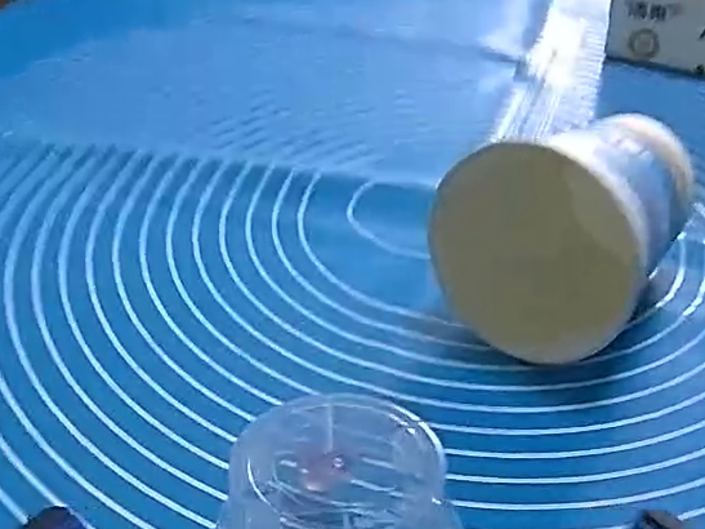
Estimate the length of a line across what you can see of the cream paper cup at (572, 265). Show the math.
Real span ≈ 6.5 cm
Opposite edges: (546, 138), (591, 357)
Apparent span = √((591 - 546)² + (357 - 138)²) = 224 px
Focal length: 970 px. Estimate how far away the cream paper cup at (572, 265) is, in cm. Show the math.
Distance from the camera = focal length · real span / apparent span = 970 · 6.5 / 224 = 28.1 cm
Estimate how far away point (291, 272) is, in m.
0.33
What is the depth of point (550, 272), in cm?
27.7
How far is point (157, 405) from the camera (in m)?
0.27
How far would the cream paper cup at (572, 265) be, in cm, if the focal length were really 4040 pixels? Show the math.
Distance from the camera = focal length · real span / apparent span = 4040 · 6.5 / 224 = 117.2 cm
